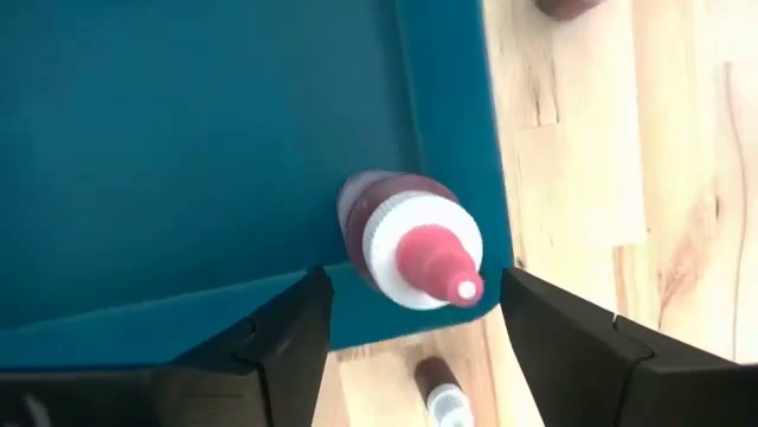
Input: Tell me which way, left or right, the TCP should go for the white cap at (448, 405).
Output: right
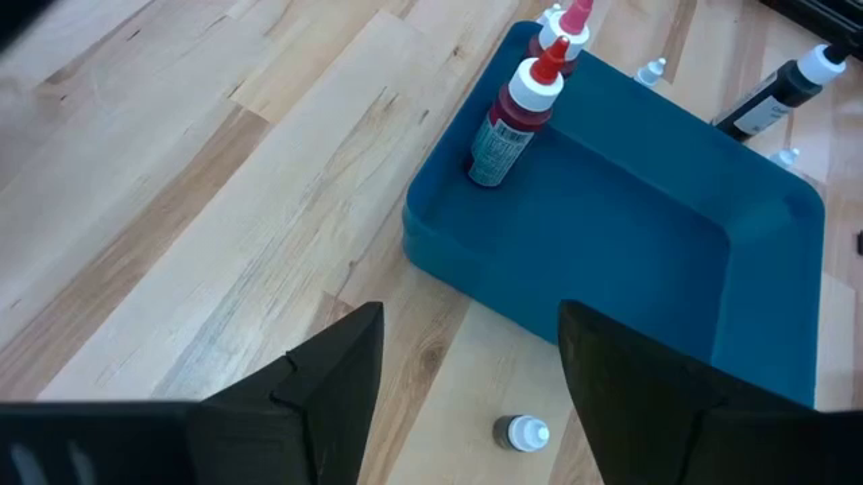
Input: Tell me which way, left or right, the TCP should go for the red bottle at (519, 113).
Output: right
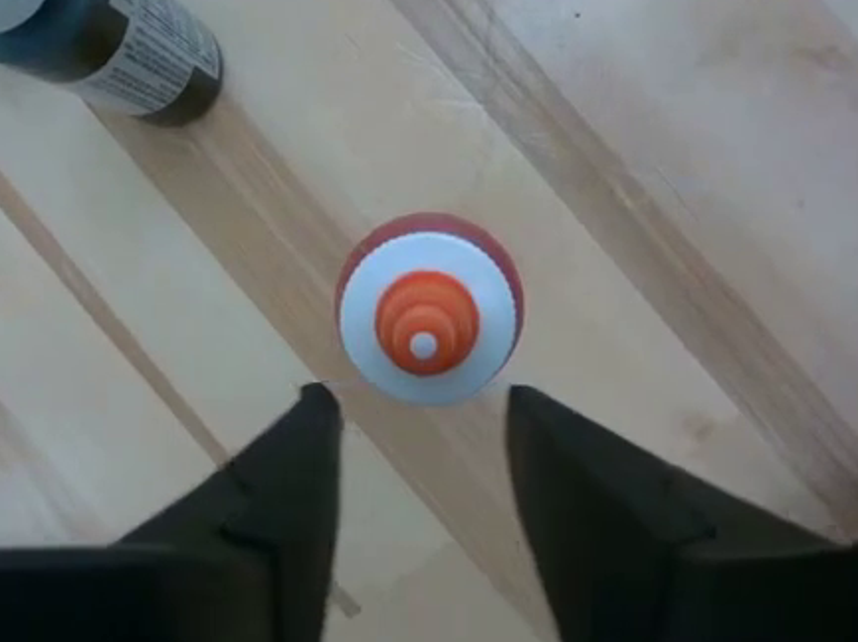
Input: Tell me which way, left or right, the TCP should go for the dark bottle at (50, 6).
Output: left
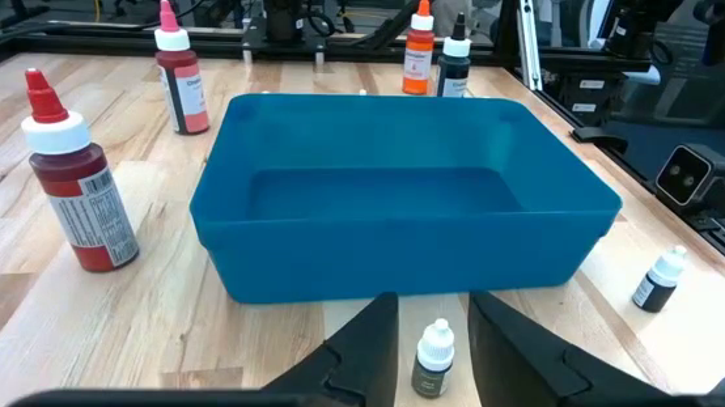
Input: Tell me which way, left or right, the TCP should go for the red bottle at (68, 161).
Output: left
